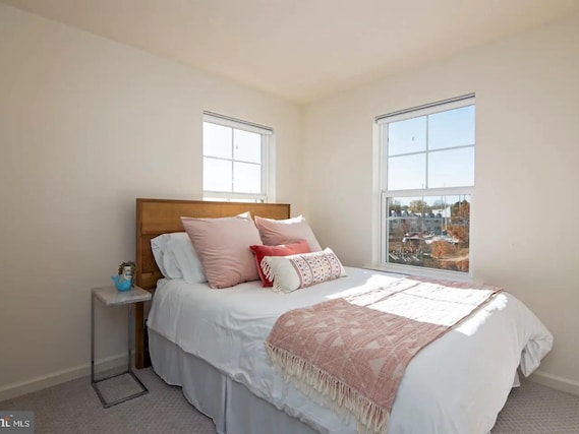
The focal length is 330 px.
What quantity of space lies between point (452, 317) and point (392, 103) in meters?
2.06

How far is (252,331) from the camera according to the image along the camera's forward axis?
5.17ft

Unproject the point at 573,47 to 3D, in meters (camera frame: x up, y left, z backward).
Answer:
(1.07, -1.78, -2.10)

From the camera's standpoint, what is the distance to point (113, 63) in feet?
7.86

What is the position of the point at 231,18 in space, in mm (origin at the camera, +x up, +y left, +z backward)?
(1253, 366, -2105)

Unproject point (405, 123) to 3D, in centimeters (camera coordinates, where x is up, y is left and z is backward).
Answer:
(85, -105, -302)

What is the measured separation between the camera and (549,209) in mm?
2184

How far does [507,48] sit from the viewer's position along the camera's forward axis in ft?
7.65

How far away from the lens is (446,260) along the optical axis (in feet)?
9.11

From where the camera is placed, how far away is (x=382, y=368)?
3.66ft

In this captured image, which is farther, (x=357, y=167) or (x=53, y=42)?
(x=357, y=167)

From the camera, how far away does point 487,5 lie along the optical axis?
1.96 m

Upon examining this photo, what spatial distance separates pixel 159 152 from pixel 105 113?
45cm

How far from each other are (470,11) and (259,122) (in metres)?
1.92

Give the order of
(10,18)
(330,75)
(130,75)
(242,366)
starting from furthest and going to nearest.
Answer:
(330,75) → (130,75) → (10,18) → (242,366)

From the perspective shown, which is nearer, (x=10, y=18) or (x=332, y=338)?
(x=332, y=338)

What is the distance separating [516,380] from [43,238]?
308cm

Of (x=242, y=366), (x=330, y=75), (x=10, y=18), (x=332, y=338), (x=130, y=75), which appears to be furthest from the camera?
(x=330, y=75)

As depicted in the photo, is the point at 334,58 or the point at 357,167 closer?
the point at 334,58

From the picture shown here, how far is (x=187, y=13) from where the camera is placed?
2.05m

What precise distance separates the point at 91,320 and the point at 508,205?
9.93ft

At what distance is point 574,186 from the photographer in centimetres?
210

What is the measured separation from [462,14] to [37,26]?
104 inches
